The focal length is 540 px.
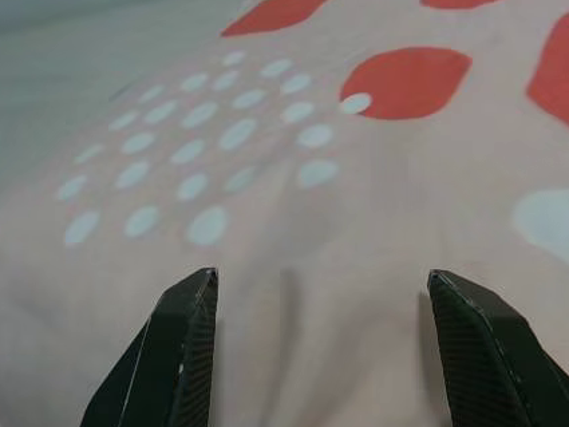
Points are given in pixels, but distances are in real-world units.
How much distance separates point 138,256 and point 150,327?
0.071m

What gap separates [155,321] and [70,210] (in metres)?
0.107

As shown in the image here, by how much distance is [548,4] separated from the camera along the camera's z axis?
0.177 metres

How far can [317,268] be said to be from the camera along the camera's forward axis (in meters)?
0.125

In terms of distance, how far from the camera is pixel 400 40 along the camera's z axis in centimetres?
19.5

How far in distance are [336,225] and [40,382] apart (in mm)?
94

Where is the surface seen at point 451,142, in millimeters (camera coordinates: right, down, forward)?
(44, -19, 143)

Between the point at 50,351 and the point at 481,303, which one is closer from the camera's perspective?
the point at 481,303

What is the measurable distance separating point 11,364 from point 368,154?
12.2cm

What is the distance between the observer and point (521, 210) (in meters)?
0.127

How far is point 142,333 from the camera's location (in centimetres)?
8.4

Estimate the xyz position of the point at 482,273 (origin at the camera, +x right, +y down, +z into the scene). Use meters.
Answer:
(0.043, 0.013, 0.116)

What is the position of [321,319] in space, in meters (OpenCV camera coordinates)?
(0.008, 0.023, 0.116)

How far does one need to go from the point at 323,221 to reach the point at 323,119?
0.178 ft

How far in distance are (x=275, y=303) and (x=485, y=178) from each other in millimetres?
61

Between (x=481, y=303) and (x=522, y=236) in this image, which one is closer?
(x=481, y=303)

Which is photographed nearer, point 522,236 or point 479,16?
point 522,236

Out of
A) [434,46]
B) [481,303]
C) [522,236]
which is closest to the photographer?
[481,303]

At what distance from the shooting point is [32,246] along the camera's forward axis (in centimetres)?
17.0

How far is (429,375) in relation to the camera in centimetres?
10.9

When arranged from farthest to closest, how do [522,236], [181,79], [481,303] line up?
1. [181,79]
2. [522,236]
3. [481,303]

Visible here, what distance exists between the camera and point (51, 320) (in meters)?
0.152

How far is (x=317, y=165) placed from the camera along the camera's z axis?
6.05 inches
